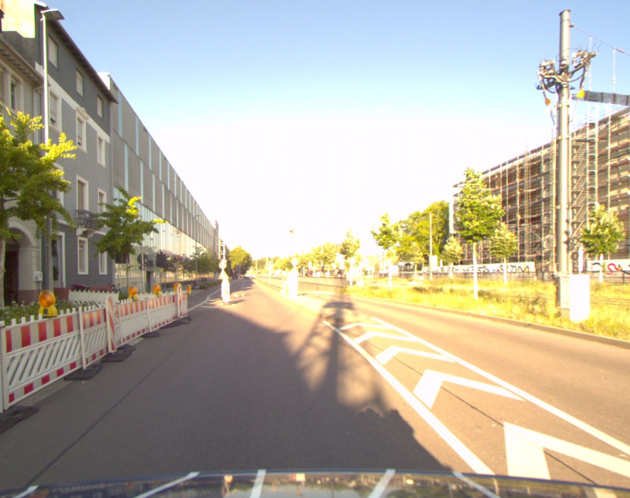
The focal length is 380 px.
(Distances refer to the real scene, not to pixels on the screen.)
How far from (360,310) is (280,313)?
3614 mm

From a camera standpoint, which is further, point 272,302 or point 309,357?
point 272,302

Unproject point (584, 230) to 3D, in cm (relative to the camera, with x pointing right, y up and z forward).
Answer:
(1956, 120, 3159)

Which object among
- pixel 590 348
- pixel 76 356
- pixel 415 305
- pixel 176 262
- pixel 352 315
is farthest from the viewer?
pixel 176 262

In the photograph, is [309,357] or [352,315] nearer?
[309,357]

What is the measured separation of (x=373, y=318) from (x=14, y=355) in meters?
11.7

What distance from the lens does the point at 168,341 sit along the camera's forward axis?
30.9 feet

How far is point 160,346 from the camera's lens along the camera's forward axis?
8857mm

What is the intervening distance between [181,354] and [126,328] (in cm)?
145

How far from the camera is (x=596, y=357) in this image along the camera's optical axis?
7708mm

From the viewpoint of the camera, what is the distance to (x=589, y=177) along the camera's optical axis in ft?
189

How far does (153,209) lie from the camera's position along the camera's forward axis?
41093 millimetres

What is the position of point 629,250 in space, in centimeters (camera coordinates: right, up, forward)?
(3689, -48, 5159)

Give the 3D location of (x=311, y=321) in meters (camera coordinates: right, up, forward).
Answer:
(-0.24, -2.58, 13.54)

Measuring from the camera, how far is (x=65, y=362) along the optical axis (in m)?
5.17

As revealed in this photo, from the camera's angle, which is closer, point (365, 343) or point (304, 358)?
point (304, 358)

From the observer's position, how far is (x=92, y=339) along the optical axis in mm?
6097

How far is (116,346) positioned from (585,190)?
61.4 meters

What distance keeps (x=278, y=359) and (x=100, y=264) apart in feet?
74.1

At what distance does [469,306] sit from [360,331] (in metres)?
6.87

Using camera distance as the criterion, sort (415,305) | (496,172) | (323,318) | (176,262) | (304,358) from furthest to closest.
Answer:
(496,172), (176,262), (415,305), (323,318), (304,358)

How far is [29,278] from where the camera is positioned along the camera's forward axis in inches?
646

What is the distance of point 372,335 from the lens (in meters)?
10.2
